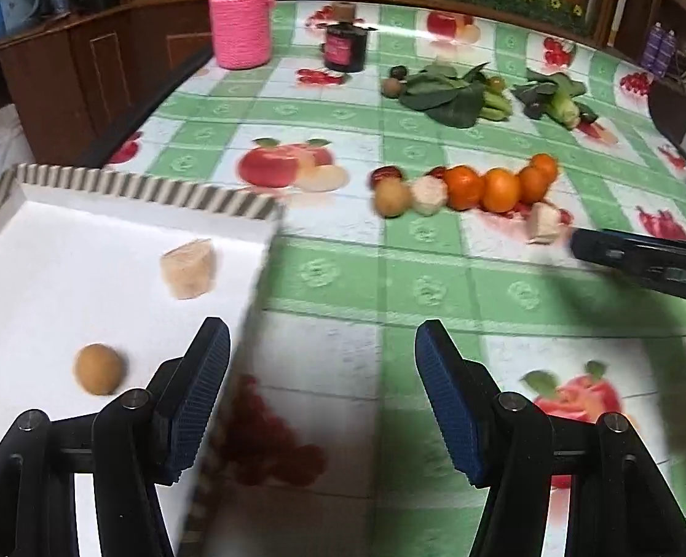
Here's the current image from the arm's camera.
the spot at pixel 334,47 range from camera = 41.4 cm
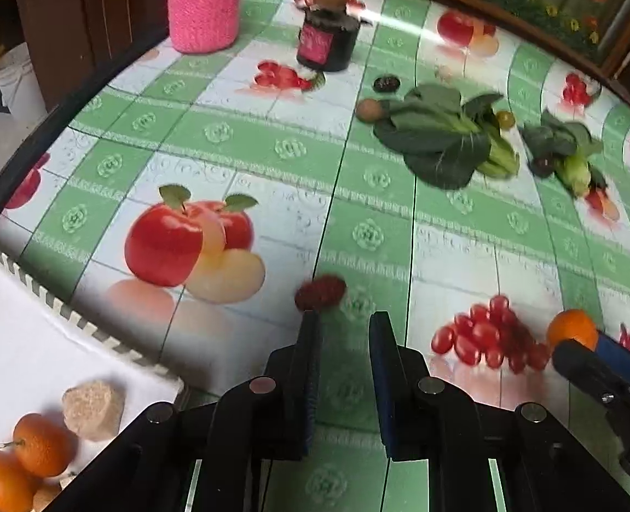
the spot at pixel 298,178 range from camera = 23.0 cm
